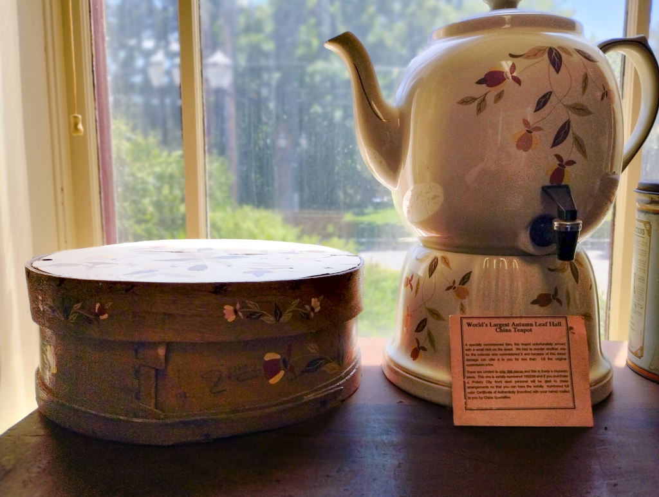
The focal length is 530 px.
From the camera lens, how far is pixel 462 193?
544 mm

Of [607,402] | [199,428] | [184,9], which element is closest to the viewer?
[199,428]

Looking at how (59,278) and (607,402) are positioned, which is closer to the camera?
(59,278)

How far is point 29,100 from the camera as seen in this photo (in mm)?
886

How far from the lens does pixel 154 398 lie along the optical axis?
0.51 m

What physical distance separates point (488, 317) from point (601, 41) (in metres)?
0.34

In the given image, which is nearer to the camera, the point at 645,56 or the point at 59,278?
the point at 59,278

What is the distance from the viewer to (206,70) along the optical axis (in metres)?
0.98

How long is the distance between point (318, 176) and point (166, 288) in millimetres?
560

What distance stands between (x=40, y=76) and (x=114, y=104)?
142 mm

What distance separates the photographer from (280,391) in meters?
0.54

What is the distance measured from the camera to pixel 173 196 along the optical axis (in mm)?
1029

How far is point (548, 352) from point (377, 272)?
0.48 m

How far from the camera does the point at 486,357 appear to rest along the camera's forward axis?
0.56m

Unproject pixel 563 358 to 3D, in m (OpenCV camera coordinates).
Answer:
(0.25, 0.12, 0.56)

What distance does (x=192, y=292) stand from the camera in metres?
0.49

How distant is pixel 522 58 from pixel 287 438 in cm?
45

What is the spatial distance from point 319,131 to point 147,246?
413 millimetres

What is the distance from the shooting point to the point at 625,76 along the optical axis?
91 centimetres

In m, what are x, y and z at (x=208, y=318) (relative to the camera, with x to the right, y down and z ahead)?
(-0.11, 0.07, 0.50)

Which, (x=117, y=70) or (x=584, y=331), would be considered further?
(x=117, y=70)

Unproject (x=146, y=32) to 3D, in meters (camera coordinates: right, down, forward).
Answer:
(-0.34, -0.40, 0.99)

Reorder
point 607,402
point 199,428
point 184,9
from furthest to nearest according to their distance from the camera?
point 184,9 > point 607,402 > point 199,428
